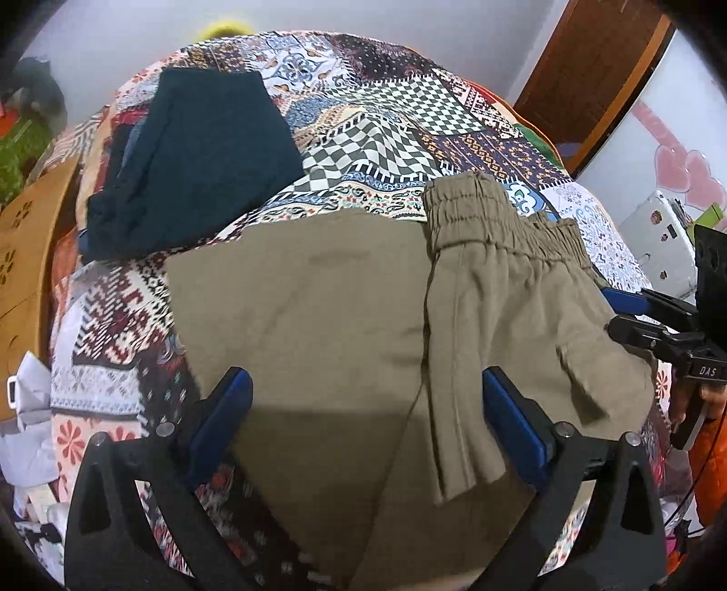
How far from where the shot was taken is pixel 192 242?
236mm

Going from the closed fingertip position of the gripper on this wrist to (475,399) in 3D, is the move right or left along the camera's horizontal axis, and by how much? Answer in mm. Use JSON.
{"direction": "right", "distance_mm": 43}

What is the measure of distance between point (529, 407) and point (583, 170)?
61.80 inches

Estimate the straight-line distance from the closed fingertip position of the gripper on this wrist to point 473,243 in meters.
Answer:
0.085

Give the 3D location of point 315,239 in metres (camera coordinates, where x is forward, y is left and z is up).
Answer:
(0.141, 0.026, 0.028)

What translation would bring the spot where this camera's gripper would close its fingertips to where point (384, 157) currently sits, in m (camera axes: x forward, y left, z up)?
(0.105, -0.018, 0.159)

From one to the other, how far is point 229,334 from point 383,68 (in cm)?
61.6

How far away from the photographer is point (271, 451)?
88mm

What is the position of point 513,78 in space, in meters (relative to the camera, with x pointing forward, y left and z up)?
(1.526, -1.215, 1.755)

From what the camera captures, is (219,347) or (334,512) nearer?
(334,512)

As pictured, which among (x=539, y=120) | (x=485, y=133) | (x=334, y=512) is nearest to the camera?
(x=334, y=512)

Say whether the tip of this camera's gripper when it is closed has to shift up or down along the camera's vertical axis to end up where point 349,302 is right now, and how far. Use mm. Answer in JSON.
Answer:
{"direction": "up", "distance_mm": 31}

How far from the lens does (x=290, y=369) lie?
107mm

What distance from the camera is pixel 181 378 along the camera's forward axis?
0.425ft

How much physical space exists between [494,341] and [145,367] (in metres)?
0.233

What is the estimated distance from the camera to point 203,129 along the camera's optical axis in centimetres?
25.9

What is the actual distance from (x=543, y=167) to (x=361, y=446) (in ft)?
1.597

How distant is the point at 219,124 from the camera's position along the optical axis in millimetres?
270

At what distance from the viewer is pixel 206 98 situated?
10.82 inches

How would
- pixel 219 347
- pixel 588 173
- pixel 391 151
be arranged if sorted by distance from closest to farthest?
1. pixel 219 347
2. pixel 391 151
3. pixel 588 173

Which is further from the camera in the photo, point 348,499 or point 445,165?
point 445,165

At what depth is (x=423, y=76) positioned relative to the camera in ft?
1.493

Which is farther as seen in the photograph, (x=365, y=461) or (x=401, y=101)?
(x=401, y=101)

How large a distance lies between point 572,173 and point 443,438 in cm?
156.9

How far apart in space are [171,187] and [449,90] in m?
0.536

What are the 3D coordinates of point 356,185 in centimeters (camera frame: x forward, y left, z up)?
(20.3, 0.6, 8.2)

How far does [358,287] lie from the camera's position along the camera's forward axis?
0.129 meters
